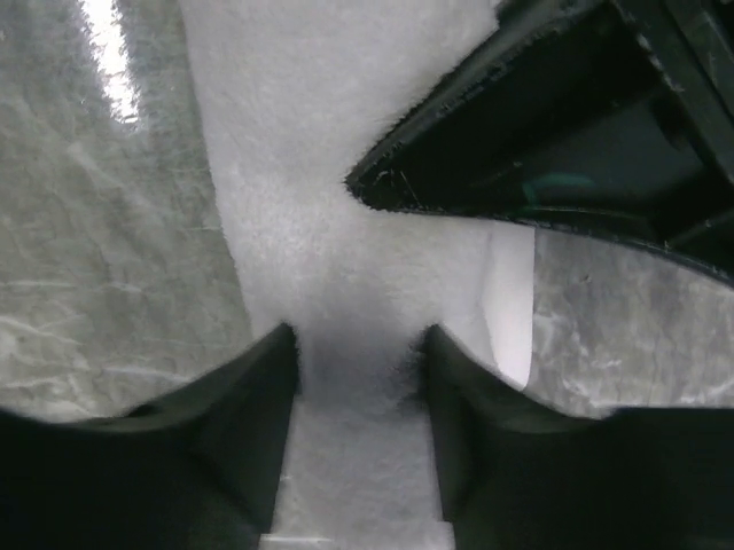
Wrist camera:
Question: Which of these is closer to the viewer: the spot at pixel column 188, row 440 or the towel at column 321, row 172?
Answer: The spot at pixel column 188, row 440.

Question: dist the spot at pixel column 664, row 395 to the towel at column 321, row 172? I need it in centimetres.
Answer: 25.7 centimetres.

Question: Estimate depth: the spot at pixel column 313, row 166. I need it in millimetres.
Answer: 137 millimetres.

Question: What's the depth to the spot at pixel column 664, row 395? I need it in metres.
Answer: 0.271 metres.

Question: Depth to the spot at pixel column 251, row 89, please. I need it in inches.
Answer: 5.2 inches.

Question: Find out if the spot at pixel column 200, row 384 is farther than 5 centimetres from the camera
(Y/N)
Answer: Y.

